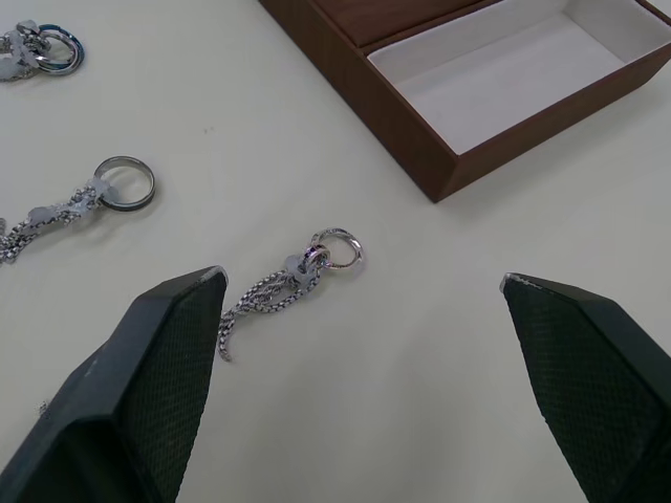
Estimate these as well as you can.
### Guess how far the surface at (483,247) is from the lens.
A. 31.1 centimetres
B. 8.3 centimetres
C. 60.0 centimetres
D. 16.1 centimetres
D

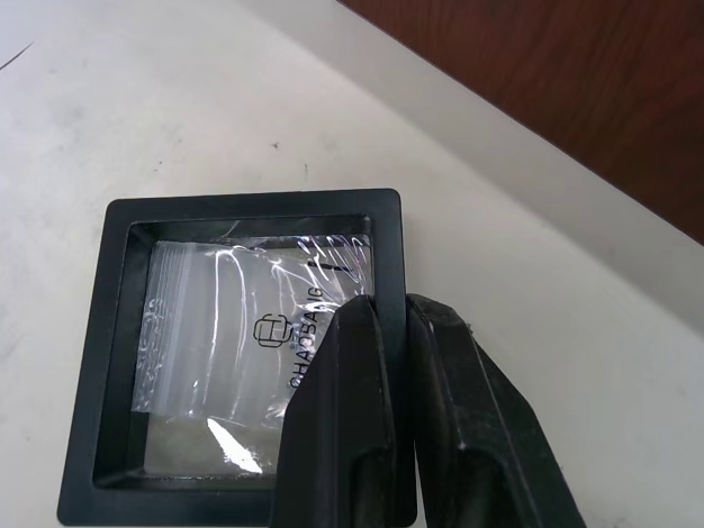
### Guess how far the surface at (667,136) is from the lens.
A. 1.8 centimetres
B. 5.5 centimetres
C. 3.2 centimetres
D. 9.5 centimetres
D

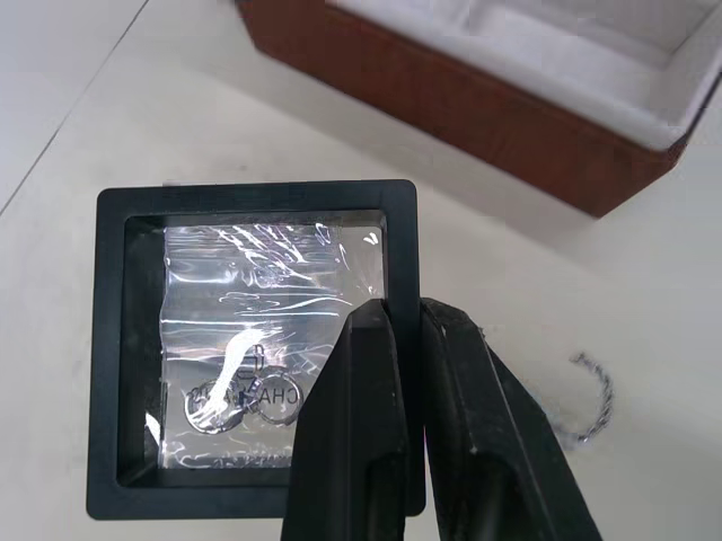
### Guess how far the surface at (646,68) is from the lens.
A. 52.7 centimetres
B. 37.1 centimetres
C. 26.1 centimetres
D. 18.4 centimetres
D

